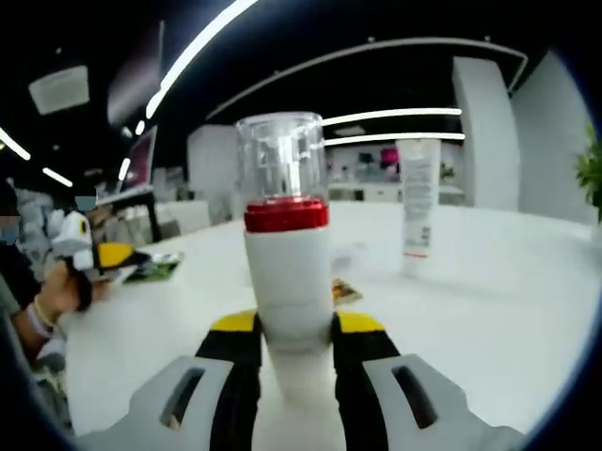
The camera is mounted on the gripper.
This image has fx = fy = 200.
Question: Which of these two is further from the camera: the spot at pixel (x=277, y=314), the spot at pixel (x=341, y=147)?
Answer: It's the spot at pixel (x=341, y=147).

Question: For this image, determine the depth of the spot at pixel (x=341, y=352).
Answer: It's roughly 2.7 inches from the lens.

Question: how far away is the spot at pixel (x=395, y=294) from the camera in this shot
Answer: Looks like 8.8 inches.

Question: Tell me: the spot at pixel (x=303, y=227) or the spot at pixel (x=232, y=231), which is nearer the camera?
Answer: That would be the spot at pixel (x=303, y=227).

